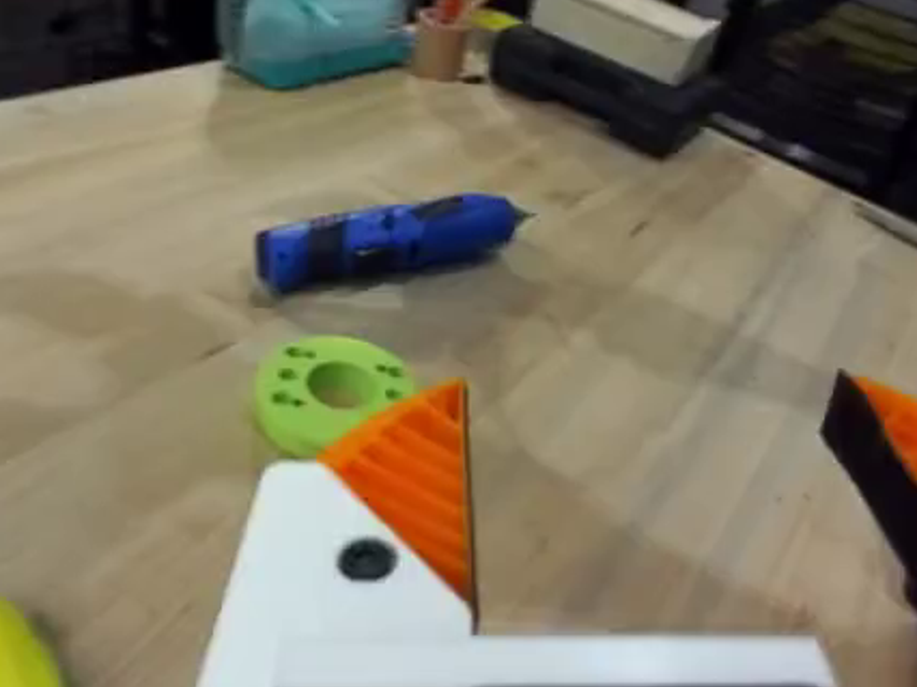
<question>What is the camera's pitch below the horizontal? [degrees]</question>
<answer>37°</answer>
